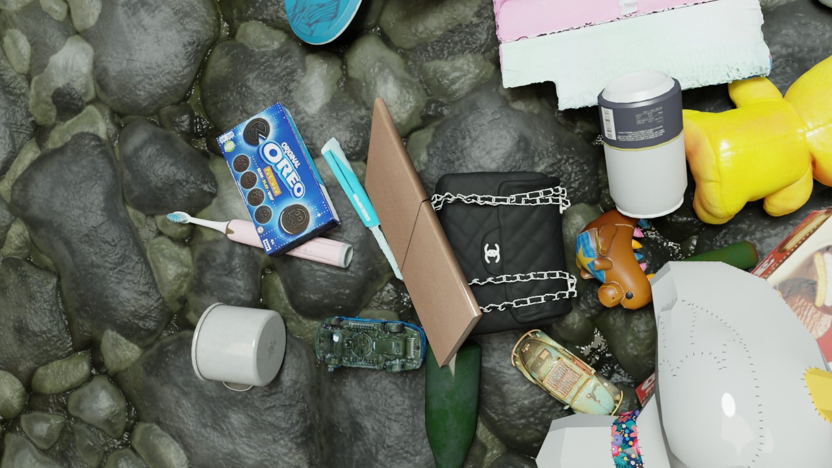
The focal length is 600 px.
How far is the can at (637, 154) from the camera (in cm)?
51.4
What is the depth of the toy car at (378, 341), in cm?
61.8
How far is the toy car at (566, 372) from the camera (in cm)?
56.9
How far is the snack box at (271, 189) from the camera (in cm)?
63.6
